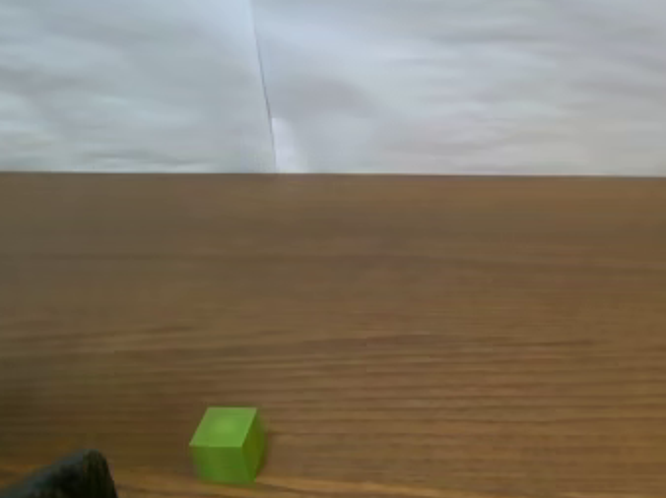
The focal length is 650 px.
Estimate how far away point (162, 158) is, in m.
0.668
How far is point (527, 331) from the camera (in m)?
0.418
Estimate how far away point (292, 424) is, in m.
0.353
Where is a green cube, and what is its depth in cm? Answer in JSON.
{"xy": [225, 447], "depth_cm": 30.8}
